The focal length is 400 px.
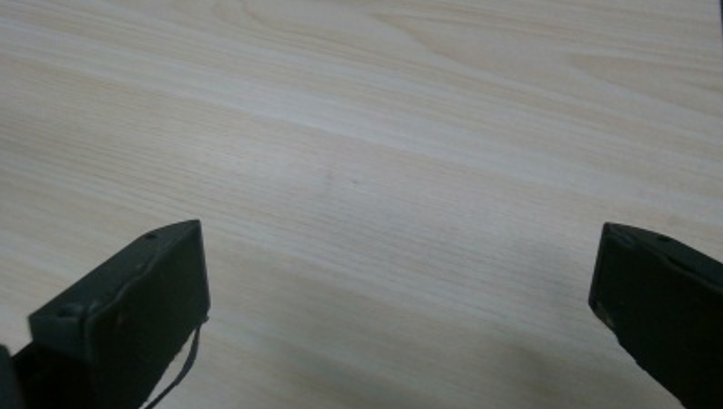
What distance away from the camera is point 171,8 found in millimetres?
197

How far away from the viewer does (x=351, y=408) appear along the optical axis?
0.356ft

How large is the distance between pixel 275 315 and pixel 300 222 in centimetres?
3.2

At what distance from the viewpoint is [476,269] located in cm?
12.6

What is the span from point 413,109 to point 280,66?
0.205 feet

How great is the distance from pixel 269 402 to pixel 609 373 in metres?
0.096

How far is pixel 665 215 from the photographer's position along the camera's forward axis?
131mm

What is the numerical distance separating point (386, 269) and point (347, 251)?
0.55 inches

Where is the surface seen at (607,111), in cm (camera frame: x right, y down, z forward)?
(9.6, -3.6, 15.3)

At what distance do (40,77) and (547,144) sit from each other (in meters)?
0.220

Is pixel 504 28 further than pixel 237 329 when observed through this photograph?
Yes

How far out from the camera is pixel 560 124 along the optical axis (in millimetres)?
151

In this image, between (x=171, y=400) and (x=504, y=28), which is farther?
(x=504, y=28)

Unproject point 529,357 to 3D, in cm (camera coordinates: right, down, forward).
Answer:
(4.8, 4.4, 11.3)

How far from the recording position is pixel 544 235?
0.130 meters

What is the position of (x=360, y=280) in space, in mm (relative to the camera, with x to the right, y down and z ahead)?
(0, 24, 126)

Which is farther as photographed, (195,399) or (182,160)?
(182,160)

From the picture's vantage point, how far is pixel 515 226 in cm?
13.2

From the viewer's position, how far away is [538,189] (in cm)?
13.8

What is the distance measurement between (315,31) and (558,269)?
0.471ft

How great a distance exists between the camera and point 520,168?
14.3 centimetres
